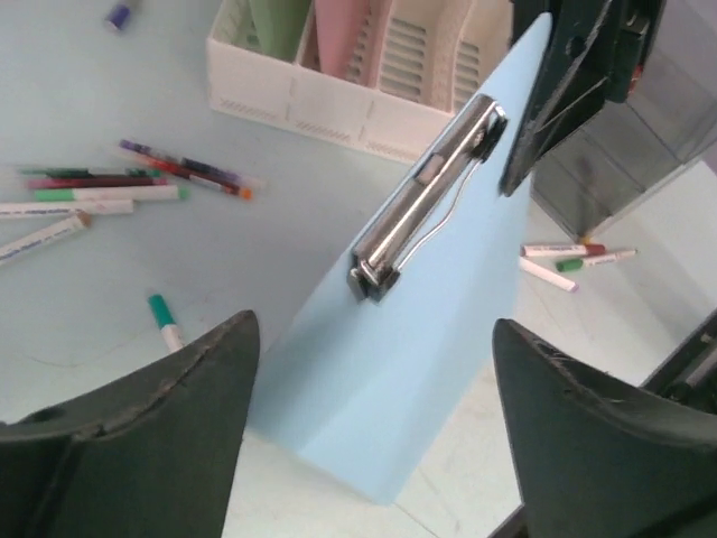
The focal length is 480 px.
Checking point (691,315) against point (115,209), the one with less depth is point (115,209).
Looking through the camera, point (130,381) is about 9.9 centimeters away.
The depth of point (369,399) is 24.0 centimeters.
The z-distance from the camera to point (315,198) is 51.0 centimeters.
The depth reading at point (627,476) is 6.6 centimeters.
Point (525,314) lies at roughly 51.3 centimeters from the camera.
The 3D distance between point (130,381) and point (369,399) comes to 15.6 centimeters.
